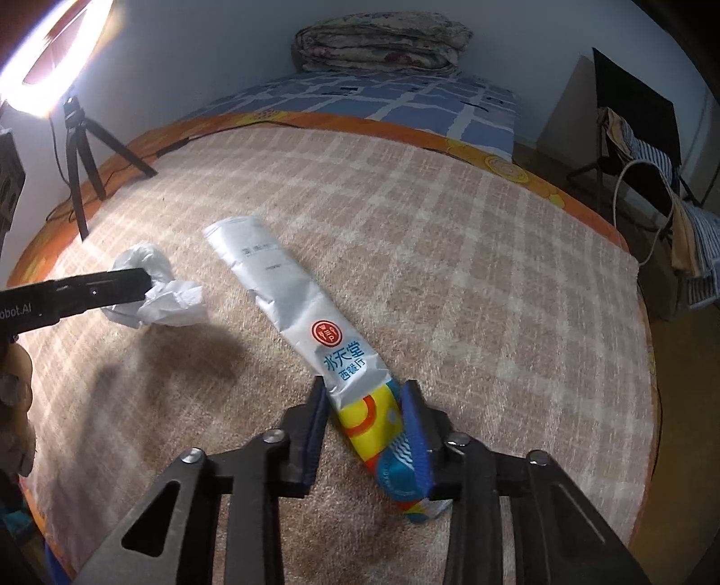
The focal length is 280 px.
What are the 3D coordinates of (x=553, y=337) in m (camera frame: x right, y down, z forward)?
(0.124, 0.016, 0.149)

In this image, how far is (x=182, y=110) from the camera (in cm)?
60.1

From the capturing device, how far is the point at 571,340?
14.7 centimetres

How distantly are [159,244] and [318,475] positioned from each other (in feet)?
0.714

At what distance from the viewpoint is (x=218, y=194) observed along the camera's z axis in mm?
219

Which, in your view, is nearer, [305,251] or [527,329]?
[527,329]

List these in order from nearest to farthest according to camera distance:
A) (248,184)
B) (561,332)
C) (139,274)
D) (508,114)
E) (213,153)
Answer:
(139,274) < (561,332) < (248,184) < (213,153) < (508,114)

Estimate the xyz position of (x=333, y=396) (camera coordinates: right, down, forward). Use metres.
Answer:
(-0.012, 0.036, 0.115)

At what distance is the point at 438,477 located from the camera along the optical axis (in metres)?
0.062

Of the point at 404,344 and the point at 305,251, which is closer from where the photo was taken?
the point at 404,344

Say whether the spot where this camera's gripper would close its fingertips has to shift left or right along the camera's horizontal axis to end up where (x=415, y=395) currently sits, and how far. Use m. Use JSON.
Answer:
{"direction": "right", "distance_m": 0.019}

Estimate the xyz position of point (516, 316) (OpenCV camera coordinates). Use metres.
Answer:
(0.097, 0.003, 0.156)

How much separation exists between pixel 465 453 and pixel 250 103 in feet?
2.742

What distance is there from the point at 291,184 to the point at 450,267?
15.5 centimetres

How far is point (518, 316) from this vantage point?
0.156 m

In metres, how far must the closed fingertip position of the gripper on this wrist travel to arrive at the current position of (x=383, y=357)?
0.019

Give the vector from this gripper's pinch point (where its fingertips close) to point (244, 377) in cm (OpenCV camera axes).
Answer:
(-6.2, -0.3, 0.1)

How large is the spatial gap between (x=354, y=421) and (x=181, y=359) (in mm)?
106

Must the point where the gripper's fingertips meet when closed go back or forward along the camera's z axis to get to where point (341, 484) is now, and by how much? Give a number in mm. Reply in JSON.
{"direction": "back", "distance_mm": 24}

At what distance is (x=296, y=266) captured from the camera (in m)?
0.145

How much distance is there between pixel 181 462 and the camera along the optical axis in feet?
0.189

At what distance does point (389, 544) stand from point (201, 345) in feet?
0.468

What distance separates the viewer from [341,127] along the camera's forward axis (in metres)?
0.319

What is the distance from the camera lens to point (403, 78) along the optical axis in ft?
2.393

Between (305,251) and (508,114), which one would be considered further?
(508,114)

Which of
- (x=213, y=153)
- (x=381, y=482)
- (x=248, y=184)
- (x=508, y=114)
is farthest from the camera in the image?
(x=508, y=114)

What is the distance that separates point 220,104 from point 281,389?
37.23 inches
